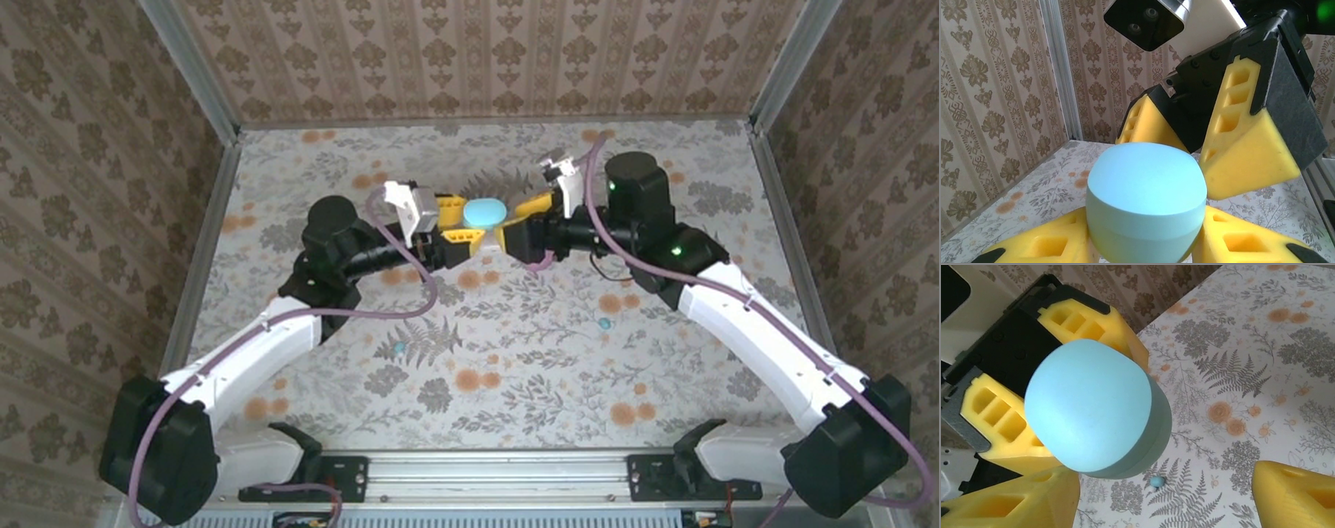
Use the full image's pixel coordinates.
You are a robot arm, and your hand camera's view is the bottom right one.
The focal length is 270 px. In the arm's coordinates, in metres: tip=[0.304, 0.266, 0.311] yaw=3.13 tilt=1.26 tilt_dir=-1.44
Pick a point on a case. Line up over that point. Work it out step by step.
Case: at (1092, 407)
Going straight down, the gripper lands at: (1165, 474)
Error right in the image: about -0.012 m
Error up in the image: about 0.012 m
Image right, in the arm's axes = (cos(yaw), sin(yaw)) = (cos(3.13), sin(3.13)) = (-1.000, 0.012)
Image up, in the arm's axes = (-sin(yaw), cos(yaw)) = (-0.012, -1.000)
Move = error right * image right + error up * image up = -0.012 * (-1.000, 0.012) + 0.012 * (-0.012, -1.000) = (0.012, -0.012) m
New position = tip + move = (0.304, 0.266) + (0.012, -0.012) = (0.316, 0.254) m
Distance to move = sqrt(0.012^2 + (-0.012)^2) = 0.017 m
Lined up before moving (within 0.02 m)? 0.017 < 0.02, so yes
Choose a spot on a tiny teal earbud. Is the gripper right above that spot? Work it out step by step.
Tiny teal earbud: at (1156, 483)
Going straight down, the gripper lands at: (1165, 474)
Error right in the image: about -0.142 m
Error up in the image: about 0.133 m, ignoring height (the point only appears below the landing spot because of the viewpoint)
Image right, in the arm's axes = (cos(yaw), sin(yaw)) = (cos(3.13), sin(3.13)) = (-1.000, 0.012)
Image up, in the arm's axes = (-sin(yaw), cos(yaw)) = (-0.012, -1.000)
Move = error right * image right + error up * image up = -0.142 * (-1.000, 0.012) + 0.133 * (-0.012, -1.000) = (0.140, -0.135) m
New position = tip + move = (0.304, 0.266) + (0.140, -0.135) = (0.444, 0.131) m
Distance to move = sqrt(0.140^2 + (-0.135)^2) = 0.194 m
Lined up (within 0.02 m)? 0.194 >= 0.02, so no
